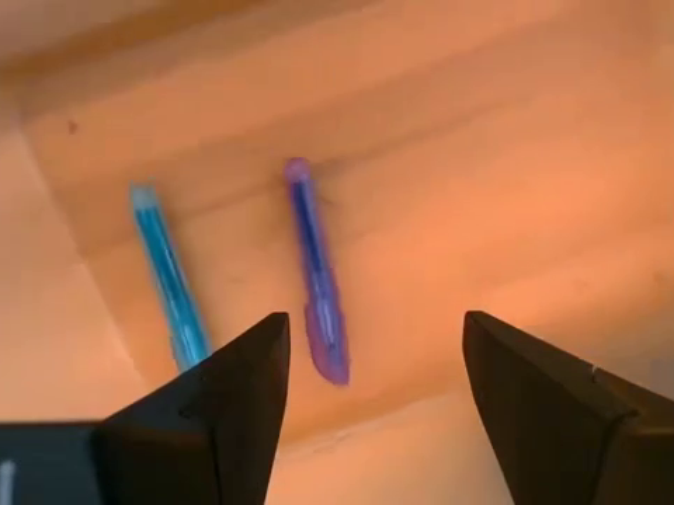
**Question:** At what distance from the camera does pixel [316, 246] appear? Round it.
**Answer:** 17 cm

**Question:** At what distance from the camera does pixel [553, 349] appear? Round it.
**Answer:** 8 cm

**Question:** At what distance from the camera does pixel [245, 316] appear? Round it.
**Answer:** 18 cm

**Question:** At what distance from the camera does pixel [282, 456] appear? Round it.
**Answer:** 20 cm

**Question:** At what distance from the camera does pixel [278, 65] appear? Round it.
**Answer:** 16 cm

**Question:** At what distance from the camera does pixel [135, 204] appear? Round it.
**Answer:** 17 cm

